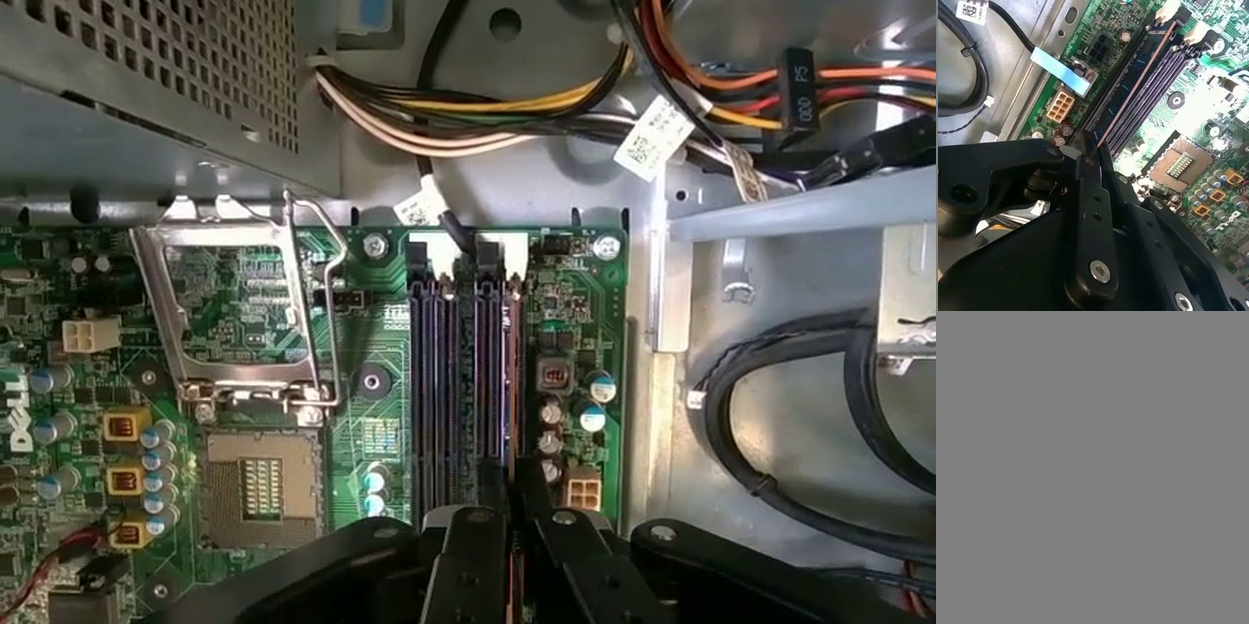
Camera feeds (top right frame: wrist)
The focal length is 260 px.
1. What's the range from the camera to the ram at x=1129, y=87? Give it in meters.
about 0.148m
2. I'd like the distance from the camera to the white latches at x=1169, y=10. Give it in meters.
about 0.131m
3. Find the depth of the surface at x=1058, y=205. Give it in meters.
about 0.106m
